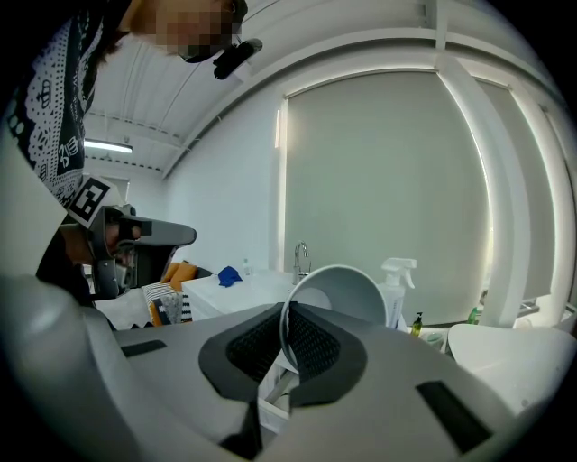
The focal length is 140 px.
Prompt: Give the depth of the point at column 342, row 129 relative to the camera.
Response: About 0.858 meters from the camera.

Prompt: Give the depth of the point at column 300, row 167 relative to the camera.
Response: About 1.042 meters from the camera.

Prompt: Give the depth of the point at column 397, row 226 relative to the camera.
Response: About 0.702 meters from the camera.

Prompt: Give the depth of the point at column 198, row 168 relative to the camera.
Response: About 1.717 meters from the camera.

Prompt: Give the depth of the point at column 354, row 150 relative to the camera.
Response: About 0.820 meters from the camera.

